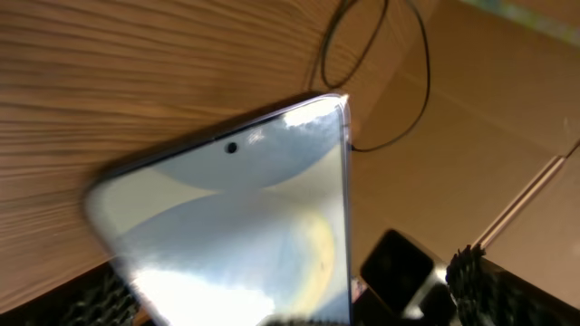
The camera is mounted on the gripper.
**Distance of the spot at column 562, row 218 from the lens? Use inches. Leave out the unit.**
27.3

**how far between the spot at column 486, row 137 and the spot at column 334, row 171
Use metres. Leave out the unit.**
0.815

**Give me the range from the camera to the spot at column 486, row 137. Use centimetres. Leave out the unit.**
74.5

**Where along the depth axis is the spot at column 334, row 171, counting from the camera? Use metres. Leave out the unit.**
0.093

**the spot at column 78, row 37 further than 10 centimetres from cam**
Yep

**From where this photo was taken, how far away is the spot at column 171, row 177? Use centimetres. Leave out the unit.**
7.3

